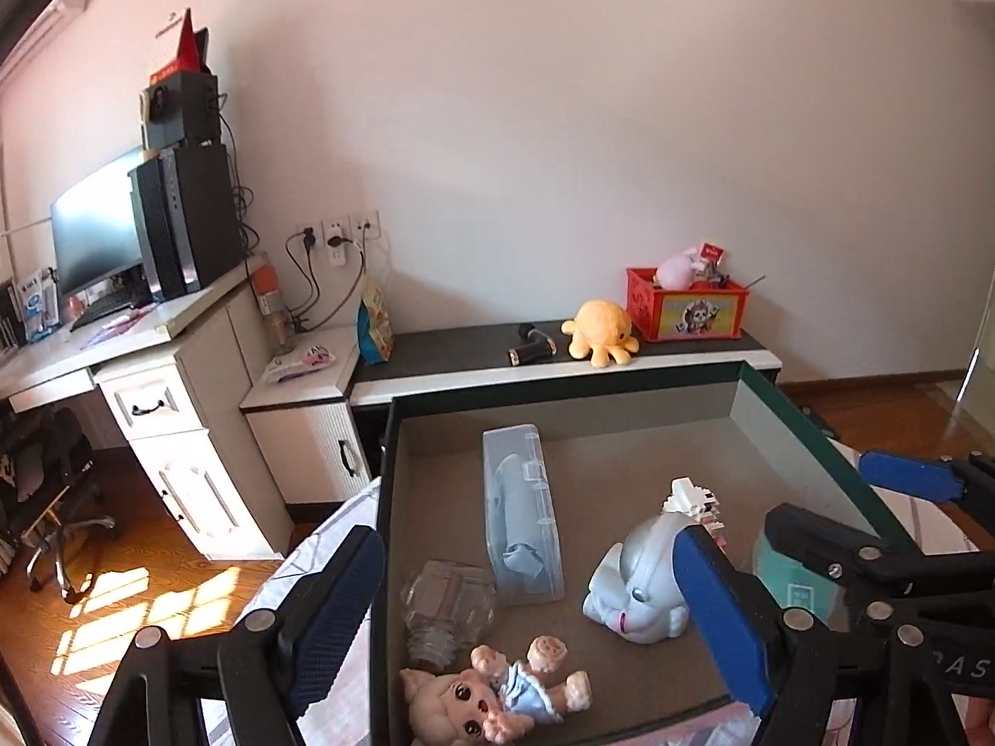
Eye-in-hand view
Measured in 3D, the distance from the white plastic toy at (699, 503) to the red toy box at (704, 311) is 1097mm.
